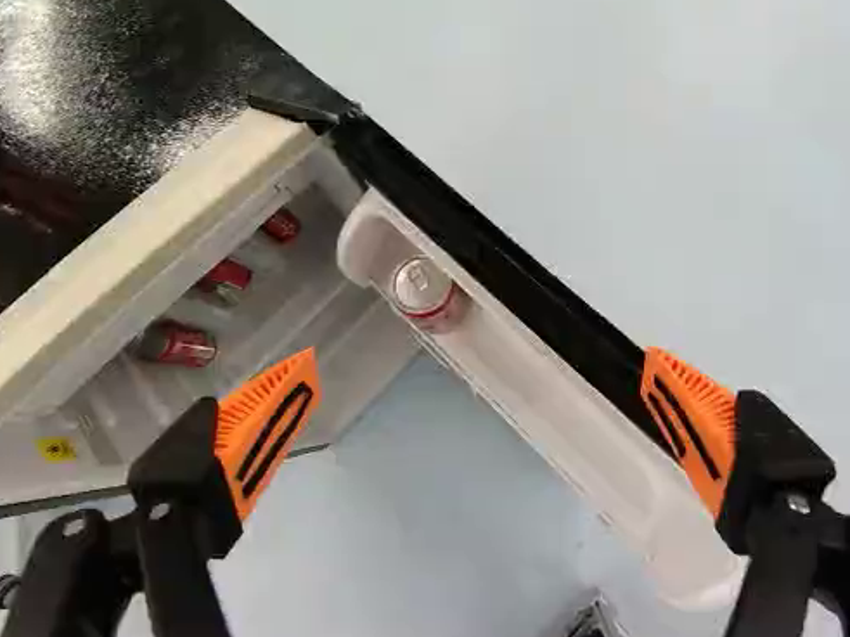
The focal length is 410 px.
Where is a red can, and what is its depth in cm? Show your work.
Location: (170, 343)
Endpoints: (171, 365), (178, 324)
Apparent span = sqrt((178 - 171)^2 + (365 - 324)^2) = 42 px
Actual span ≈ 6.0 cm
Distance from the camera = focal length * actual span / apparent span = 410 * 6.0 / 42 = 58.6 cm
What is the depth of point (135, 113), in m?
0.341
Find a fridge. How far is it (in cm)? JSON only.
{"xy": [212, 184], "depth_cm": 30.9}
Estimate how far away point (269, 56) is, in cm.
35.0
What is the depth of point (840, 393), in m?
0.957
